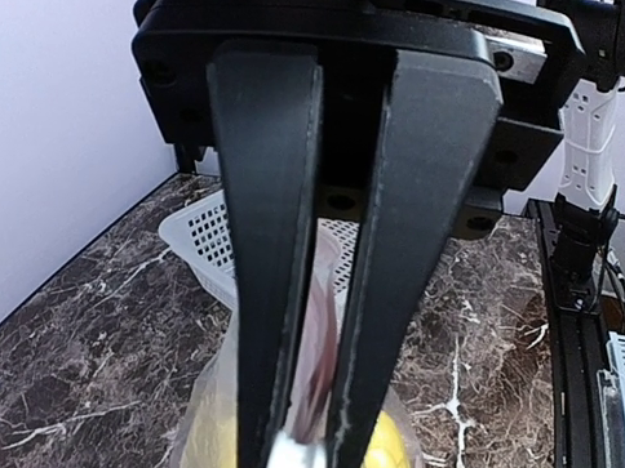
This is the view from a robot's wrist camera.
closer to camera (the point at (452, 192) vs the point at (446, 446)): point at (452, 192)
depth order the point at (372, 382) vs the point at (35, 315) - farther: point at (35, 315)
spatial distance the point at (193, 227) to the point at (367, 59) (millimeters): 509
